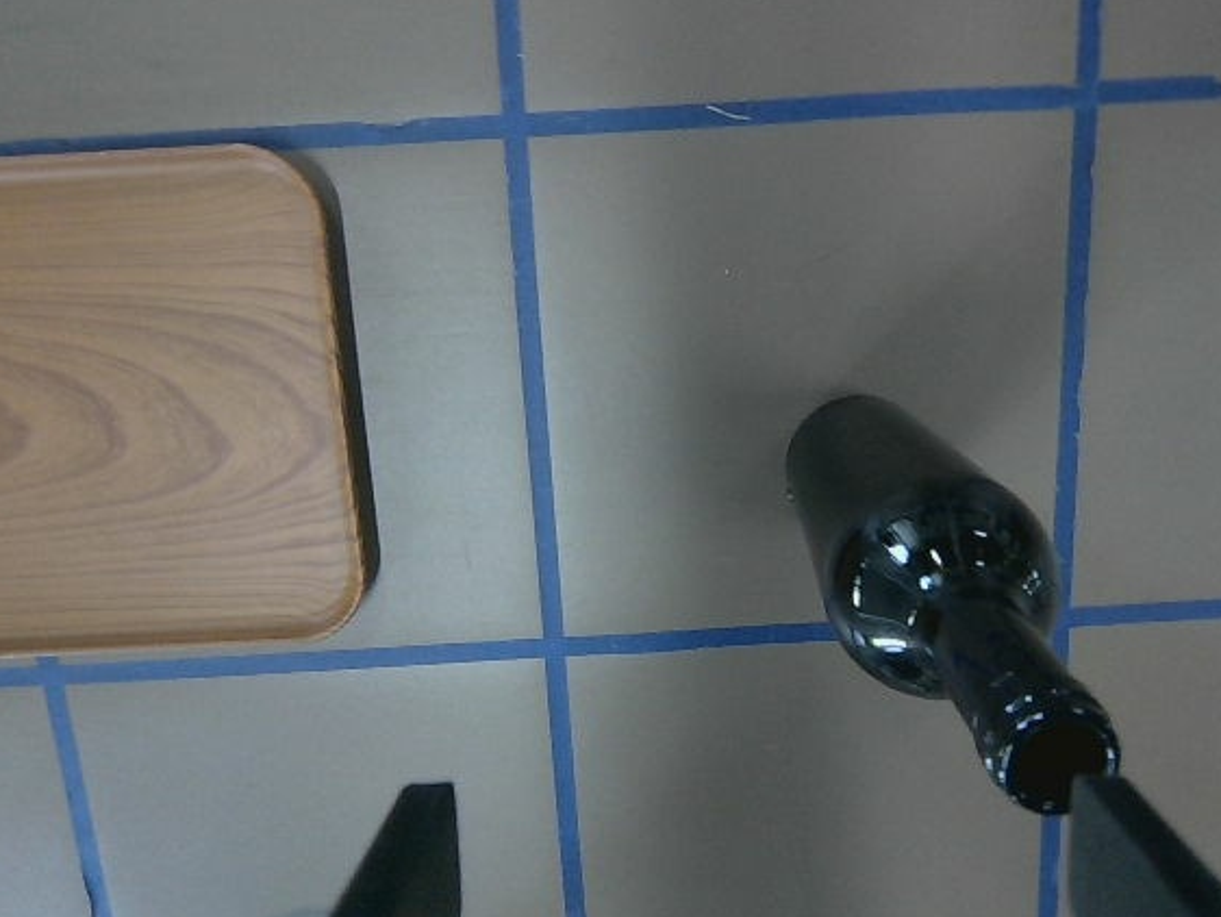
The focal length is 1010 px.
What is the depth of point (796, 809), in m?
0.504
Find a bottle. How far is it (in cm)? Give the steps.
Pixel: (930, 559)
Edges: (884, 683), (1032, 515)
Apparent size = √((1032 − 884)² + (683 − 515)²) = 224 px
Physical size ≈ 6.8 cm
Depth = focal length × physical size ÷ apparent size = 1010 × 6.8 ÷ 224 = 30.7 cm
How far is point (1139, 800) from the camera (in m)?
0.135
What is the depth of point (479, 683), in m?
0.486
